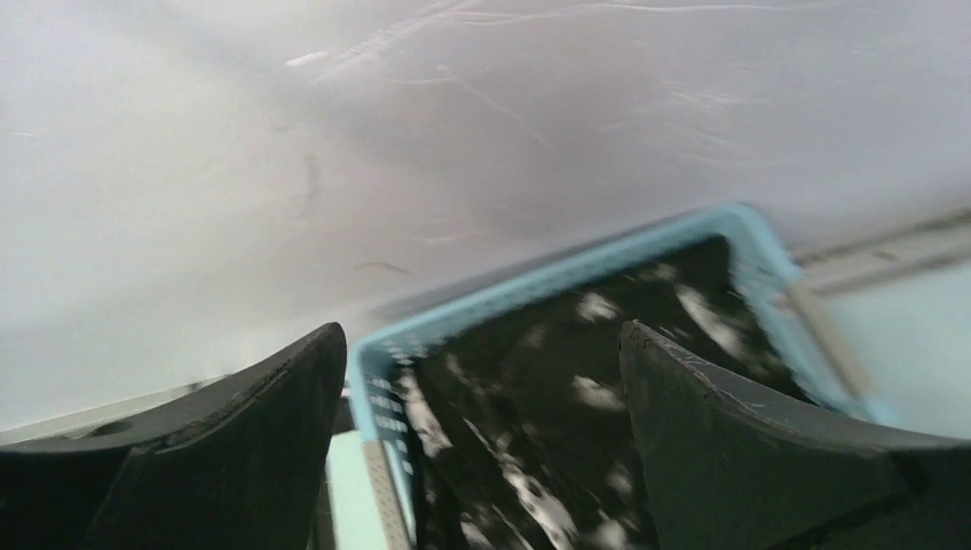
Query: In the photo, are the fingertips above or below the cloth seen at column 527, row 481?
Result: Above.
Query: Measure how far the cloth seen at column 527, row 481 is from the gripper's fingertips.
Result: 0.205 m.
